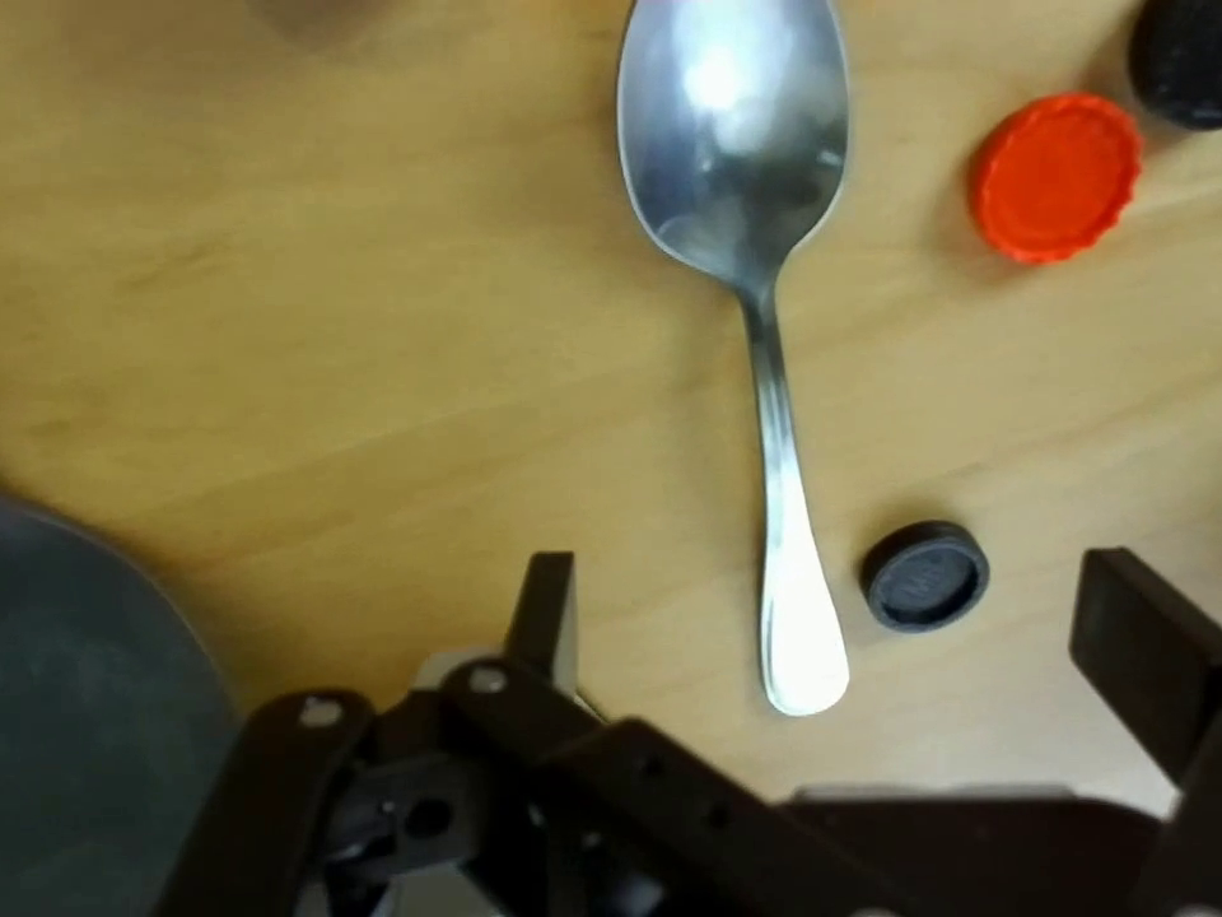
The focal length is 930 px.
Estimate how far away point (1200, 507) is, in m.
0.241
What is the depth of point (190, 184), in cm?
16.5
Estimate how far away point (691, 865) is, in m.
0.078
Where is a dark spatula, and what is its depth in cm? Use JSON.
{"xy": [27, 712], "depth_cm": 20.3}
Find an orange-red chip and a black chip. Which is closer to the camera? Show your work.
Orange-red chip: at (1057, 180), depth: about 18.2 cm
Black chip: at (927, 577), depth: about 23.4 cm
Depths: 18.2 < 23.4
Answer: orange-red chip
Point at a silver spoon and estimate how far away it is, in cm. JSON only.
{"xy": [735, 153], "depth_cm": 17.2}
